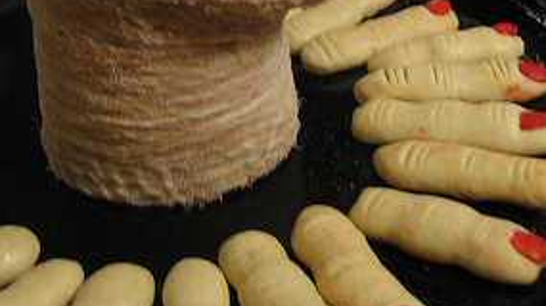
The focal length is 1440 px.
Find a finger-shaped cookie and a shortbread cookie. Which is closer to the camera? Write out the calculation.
Finger-shaped cookie: pixel (453, 46), depth ≈ 77.9 cm
Shortbread cookie: pixel (364, 287), depth ≈ 63.6 cm
Compare the depths: 63.6 < 77.9
Closer to the camera: shortbread cookie
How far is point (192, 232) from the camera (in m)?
0.700
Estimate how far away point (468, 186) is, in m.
0.683
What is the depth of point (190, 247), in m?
0.689
